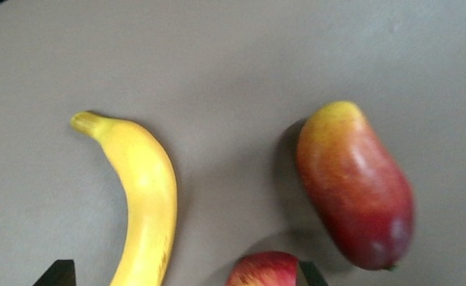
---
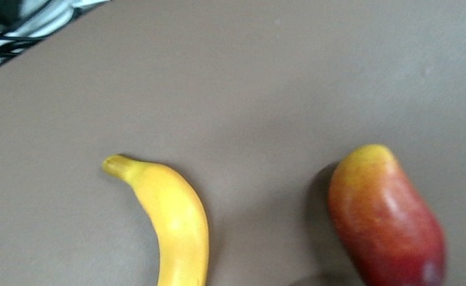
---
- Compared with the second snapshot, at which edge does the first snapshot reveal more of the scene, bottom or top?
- bottom
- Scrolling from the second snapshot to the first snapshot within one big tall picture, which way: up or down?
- down
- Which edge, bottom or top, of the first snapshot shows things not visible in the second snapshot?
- bottom
